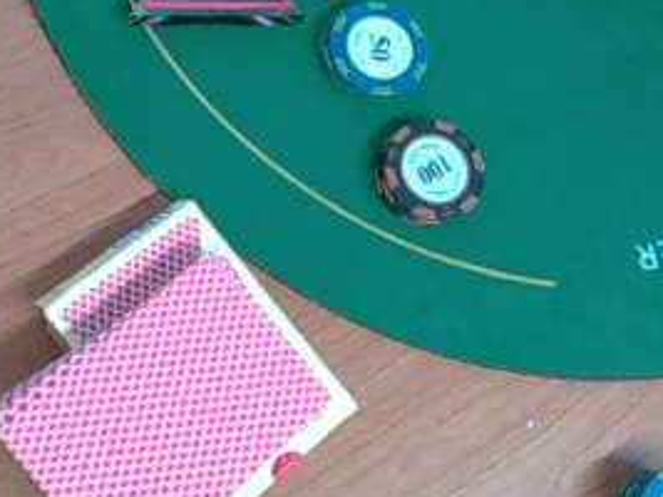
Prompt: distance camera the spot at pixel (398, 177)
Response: In camera coordinates, the spot at pixel (398, 177) has a depth of 37.1 centimetres.

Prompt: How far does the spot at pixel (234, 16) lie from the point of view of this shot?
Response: In camera coordinates, the spot at pixel (234, 16) has a depth of 37.0 centimetres.

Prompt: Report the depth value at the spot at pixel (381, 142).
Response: In camera coordinates, the spot at pixel (381, 142) has a depth of 38.3 centimetres.

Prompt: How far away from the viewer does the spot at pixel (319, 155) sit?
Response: The camera is separated from the spot at pixel (319, 155) by 37.4 centimetres.

